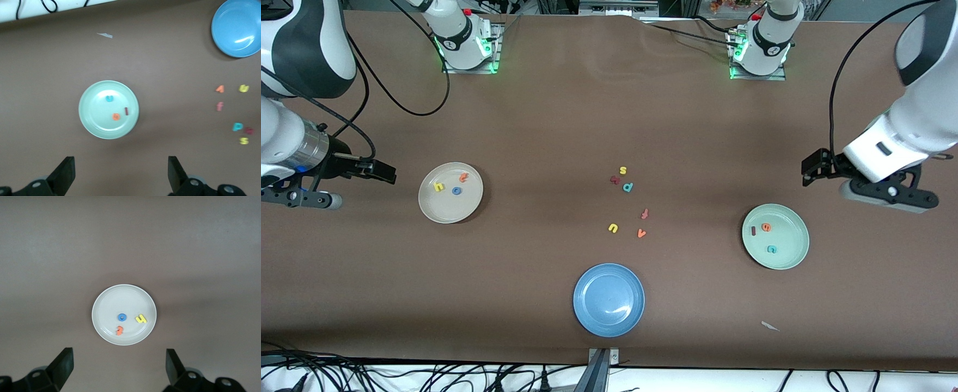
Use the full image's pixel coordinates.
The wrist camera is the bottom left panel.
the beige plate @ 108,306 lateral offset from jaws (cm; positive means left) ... 5.9
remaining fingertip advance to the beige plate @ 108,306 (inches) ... 13.1
